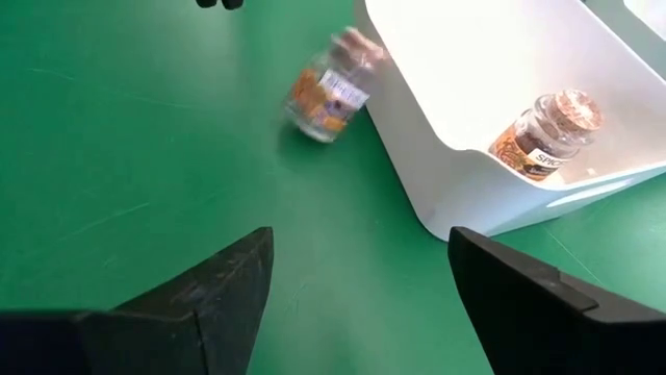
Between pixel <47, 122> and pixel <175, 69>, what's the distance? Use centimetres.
8.2
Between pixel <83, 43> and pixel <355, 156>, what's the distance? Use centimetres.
20.3
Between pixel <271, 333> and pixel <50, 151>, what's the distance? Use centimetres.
15.8
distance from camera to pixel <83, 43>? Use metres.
0.231
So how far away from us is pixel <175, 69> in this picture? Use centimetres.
23.5
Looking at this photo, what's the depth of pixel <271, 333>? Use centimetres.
16.2
